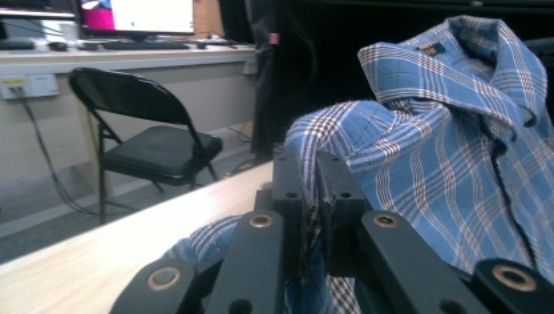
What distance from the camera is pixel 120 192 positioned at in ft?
5.021

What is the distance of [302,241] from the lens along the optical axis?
0.083 metres

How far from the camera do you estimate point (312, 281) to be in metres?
0.089

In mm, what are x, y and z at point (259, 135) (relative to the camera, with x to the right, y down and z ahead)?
(-103, -131, 1728)

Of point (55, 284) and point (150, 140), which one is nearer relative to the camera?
point (55, 284)

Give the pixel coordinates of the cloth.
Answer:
[311, 162]

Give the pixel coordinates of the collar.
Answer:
(455, 57)

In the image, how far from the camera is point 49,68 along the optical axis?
115.4cm

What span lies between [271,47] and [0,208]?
1.418 m

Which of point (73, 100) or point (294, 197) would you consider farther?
point (73, 100)

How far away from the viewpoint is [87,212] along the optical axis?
1.400 m

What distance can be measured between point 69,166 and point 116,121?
0.973 feet

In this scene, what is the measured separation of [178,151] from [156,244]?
0.813 metres

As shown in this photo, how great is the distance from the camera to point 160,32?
169.5 centimetres

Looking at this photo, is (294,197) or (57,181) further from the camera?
(57,181)

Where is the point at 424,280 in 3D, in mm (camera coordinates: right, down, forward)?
(26, 22, 51)

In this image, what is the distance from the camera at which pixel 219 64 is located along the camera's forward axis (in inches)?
69.45

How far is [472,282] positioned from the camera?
55 millimetres

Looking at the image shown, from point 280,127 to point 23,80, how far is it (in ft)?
3.821
